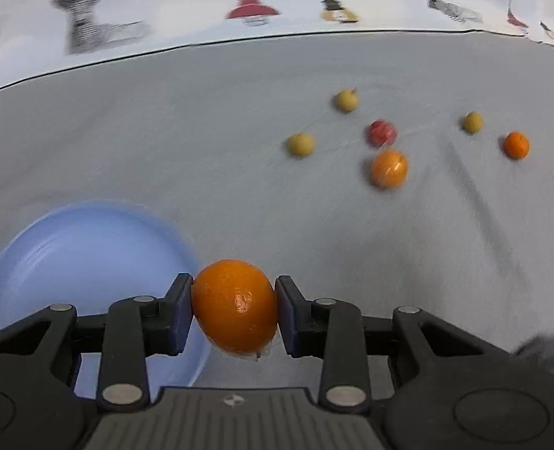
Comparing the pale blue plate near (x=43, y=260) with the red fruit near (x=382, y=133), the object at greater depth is the red fruit.
